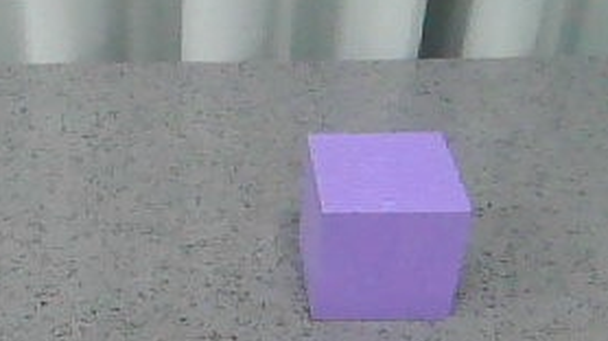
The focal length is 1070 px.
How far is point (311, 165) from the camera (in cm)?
46.2
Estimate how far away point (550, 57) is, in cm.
65.4
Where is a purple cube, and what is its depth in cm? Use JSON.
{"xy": [383, 217], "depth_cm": 43.4}
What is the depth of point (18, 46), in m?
0.68
